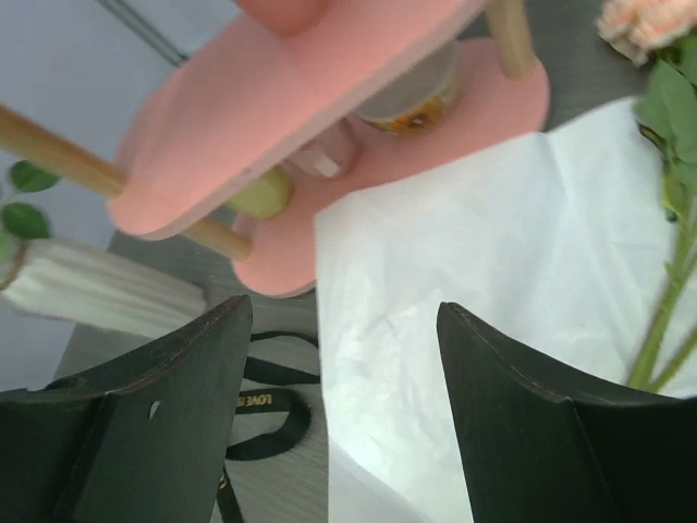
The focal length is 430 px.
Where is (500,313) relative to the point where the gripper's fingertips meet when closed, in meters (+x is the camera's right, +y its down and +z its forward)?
(0.130, 0.026, 0.211)

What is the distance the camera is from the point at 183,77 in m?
0.394

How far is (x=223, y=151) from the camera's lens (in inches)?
12.60

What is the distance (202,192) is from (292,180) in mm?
201

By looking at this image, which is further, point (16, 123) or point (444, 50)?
point (444, 50)

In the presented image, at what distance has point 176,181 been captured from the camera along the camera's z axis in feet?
1.110

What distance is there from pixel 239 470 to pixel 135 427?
1.404ft

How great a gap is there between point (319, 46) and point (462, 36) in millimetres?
251

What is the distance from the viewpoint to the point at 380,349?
1.287 feet

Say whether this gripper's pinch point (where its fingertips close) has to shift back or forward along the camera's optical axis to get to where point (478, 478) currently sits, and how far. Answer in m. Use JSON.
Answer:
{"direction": "back", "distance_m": 0.046}

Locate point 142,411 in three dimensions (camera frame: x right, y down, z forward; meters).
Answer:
(-0.036, 0.026, 0.074)

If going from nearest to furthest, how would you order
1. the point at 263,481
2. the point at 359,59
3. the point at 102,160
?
the point at 359,59 < the point at 102,160 < the point at 263,481

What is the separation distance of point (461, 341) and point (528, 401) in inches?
1.73

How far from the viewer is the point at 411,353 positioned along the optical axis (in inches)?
15.03

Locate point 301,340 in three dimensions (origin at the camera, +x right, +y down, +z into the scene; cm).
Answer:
(-5.3, 8.6, 46.2)

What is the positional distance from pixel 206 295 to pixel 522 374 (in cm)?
53.2

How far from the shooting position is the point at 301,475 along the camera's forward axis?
1.342ft

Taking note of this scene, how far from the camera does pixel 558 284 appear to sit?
1.140ft

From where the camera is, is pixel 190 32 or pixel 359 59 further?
pixel 190 32

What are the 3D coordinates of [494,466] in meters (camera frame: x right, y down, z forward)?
(0.032, 0.045, 0.092)

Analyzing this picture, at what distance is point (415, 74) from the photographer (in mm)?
378

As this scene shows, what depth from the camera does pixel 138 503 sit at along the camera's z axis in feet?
0.250

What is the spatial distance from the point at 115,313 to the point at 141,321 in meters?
0.033

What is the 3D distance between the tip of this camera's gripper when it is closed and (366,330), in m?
0.257

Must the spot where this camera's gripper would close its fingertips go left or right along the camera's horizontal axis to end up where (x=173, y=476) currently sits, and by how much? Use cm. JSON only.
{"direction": "left", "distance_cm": 3.4}

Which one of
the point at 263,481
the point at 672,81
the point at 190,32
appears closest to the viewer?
the point at 672,81

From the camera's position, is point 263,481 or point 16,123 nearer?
point 16,123
